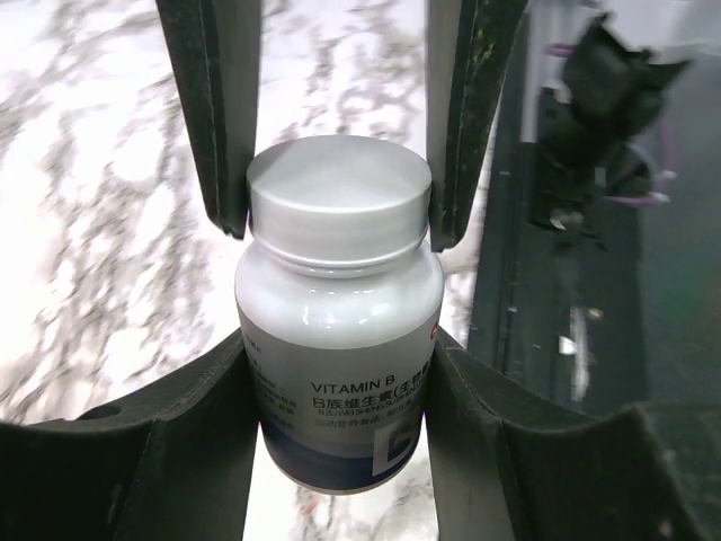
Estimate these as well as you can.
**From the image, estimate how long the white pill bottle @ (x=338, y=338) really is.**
Around 9.4 cm, longest side.

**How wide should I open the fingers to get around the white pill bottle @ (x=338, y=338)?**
Somewhere near 4.4 cm.

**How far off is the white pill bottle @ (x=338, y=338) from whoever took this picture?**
About 8.5 cm from the camera.

